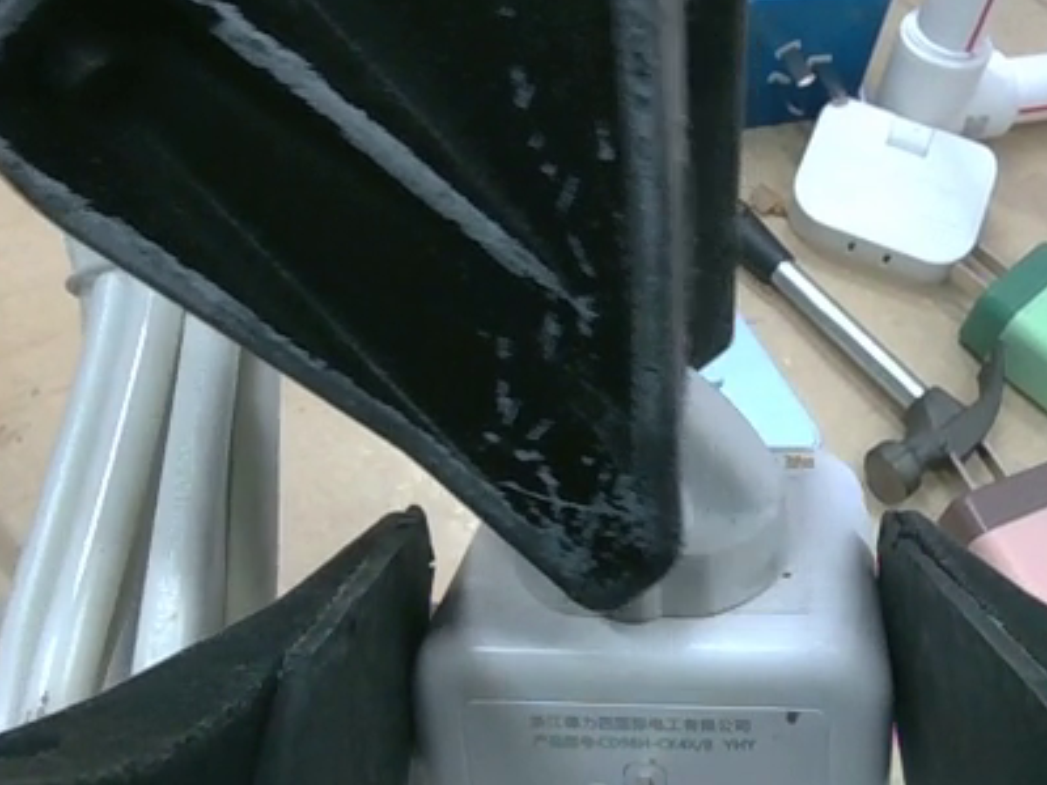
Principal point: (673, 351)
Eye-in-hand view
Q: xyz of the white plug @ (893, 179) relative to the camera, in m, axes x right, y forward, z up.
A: 0.076, 0.389, 0.059
